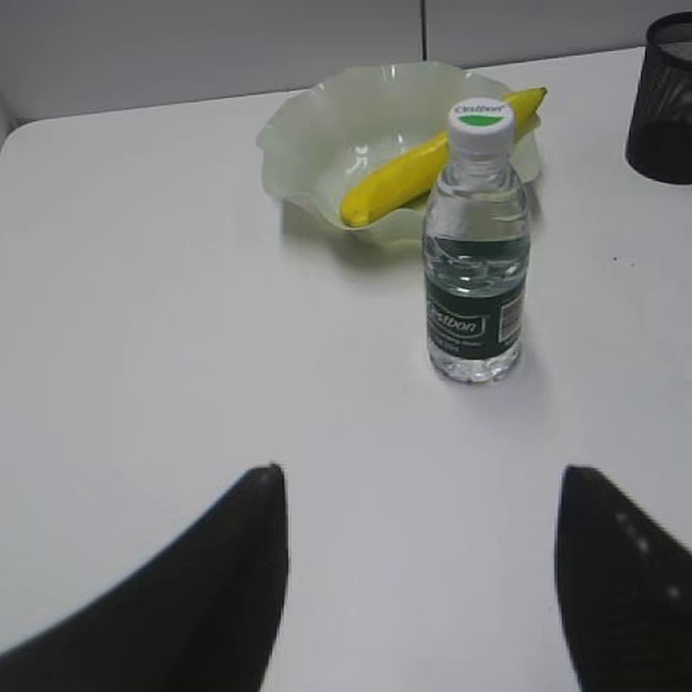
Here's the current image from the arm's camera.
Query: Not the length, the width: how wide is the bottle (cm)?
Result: 5.5
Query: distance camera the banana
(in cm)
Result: 53.9
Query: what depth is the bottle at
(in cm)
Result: 35.6
